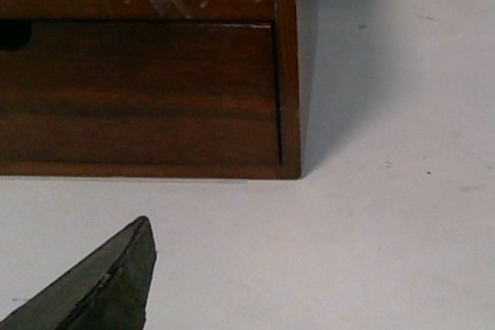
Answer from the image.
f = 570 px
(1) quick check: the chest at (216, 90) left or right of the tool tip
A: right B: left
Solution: B: left
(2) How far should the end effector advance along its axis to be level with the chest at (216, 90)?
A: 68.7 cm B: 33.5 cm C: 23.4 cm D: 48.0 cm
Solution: C: 23.4 cm
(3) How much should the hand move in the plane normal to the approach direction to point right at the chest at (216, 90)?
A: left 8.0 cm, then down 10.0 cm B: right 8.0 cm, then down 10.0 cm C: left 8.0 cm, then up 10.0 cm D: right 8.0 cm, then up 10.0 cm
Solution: A: left 8.0 cm, then down 10.0 cm
